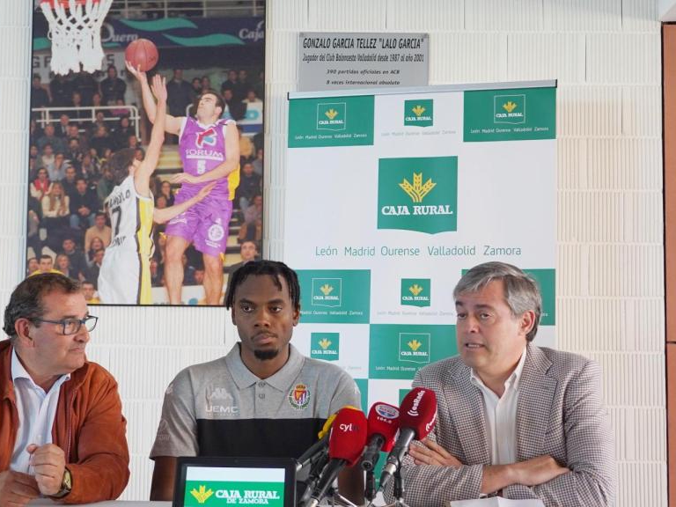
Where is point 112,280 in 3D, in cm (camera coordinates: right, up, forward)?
(-104, -12, 415)

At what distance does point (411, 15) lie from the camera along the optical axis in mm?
4274

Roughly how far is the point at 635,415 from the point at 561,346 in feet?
1.47

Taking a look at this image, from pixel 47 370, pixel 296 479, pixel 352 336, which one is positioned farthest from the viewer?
pixel 352 336

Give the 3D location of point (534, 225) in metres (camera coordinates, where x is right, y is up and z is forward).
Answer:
(0.80, 0.11, 3.76)

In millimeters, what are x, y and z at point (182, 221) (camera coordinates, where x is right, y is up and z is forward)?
(-716, 148, 4159)

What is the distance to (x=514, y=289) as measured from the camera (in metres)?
2.56

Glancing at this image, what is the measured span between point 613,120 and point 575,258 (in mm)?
658

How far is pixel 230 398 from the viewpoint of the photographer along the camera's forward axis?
2477 mm

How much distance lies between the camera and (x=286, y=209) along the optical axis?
392cm

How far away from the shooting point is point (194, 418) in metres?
2.47

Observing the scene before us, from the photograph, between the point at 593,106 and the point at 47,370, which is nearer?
the point at 47,370

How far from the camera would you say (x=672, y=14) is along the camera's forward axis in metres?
4.18

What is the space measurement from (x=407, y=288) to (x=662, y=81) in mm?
1576

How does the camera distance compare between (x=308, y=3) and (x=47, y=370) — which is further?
(x=308, y=3)

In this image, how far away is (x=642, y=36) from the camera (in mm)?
4244

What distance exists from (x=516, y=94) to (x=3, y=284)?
2.47 metres

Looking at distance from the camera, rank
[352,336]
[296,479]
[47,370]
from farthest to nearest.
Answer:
[352,336] → [47,370] → [296,479]

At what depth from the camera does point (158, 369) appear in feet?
13.7

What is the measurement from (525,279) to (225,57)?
218 centimetres

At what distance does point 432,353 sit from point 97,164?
177 cm

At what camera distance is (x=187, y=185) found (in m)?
4.18

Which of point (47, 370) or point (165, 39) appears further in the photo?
point (165, 39)
